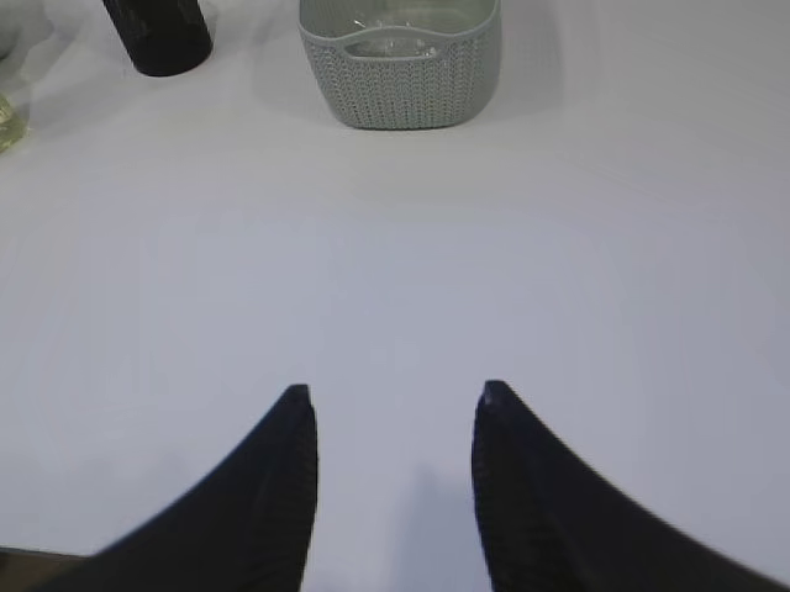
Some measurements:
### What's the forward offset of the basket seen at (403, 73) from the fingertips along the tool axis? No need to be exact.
37 centimeters.

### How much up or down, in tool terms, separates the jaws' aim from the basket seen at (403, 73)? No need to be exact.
Up 2 centimeters.

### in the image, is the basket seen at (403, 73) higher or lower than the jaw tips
Higher.

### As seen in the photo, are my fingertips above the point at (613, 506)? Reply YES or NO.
YES.

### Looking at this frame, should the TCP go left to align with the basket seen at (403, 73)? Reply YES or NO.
NO.

